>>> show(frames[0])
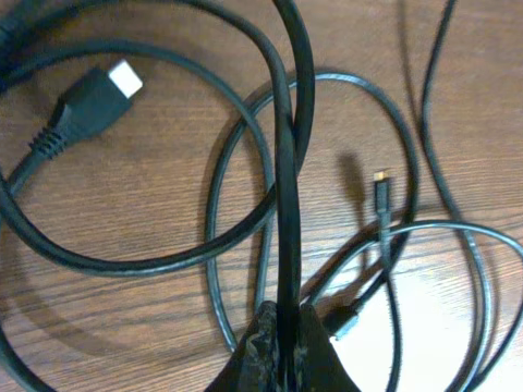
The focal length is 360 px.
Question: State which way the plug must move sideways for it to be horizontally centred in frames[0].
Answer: right

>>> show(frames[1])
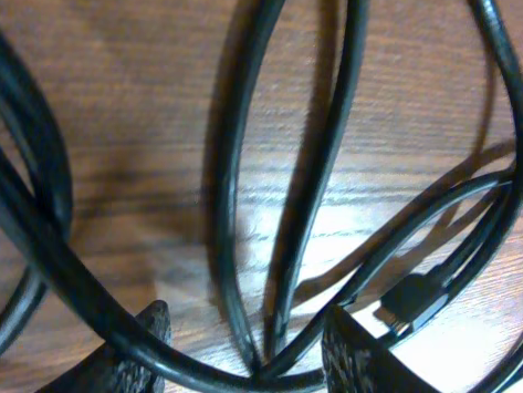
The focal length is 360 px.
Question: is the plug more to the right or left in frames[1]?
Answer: right

